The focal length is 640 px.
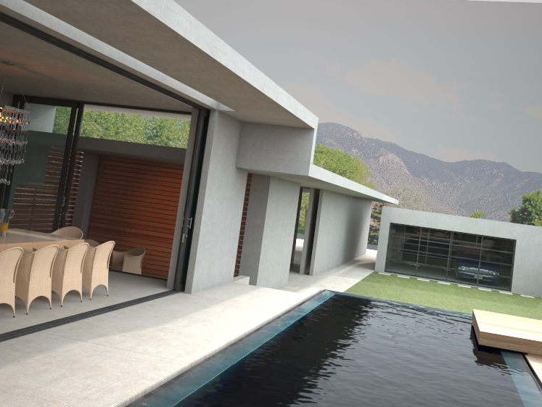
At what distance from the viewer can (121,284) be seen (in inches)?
442

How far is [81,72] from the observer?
30.0 feet

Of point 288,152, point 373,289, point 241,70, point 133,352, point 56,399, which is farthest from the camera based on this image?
point 373,289

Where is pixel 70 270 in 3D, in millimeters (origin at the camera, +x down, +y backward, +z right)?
(908, -9005, -2756)

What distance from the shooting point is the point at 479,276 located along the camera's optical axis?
26619mm

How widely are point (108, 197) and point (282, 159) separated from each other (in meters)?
6.27

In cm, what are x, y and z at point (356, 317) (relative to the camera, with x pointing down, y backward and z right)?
(196, -1128, 148)

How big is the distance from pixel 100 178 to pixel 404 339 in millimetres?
9956

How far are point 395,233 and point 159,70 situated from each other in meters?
20.8

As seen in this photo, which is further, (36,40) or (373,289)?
(373,289)

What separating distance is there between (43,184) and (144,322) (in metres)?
5.68

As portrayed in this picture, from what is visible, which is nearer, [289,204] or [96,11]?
[96,11]

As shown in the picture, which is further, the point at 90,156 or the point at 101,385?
the point at 90,156

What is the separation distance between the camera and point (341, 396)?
6541 mm

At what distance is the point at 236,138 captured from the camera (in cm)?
1257

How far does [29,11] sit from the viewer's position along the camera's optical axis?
6.13 m

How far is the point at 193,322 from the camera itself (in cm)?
907

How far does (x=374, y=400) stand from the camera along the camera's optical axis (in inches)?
258

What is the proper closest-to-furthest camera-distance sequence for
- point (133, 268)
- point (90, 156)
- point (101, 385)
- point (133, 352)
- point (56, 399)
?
point (56, 399), point (101, 385), point (133, 352), point (133, 268), point (90, 156)

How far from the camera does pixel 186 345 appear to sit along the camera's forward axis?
7735 millimetres

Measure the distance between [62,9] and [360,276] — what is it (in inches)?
777

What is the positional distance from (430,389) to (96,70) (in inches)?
232

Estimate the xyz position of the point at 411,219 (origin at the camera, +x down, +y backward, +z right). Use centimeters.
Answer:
(66, -2724, 594)
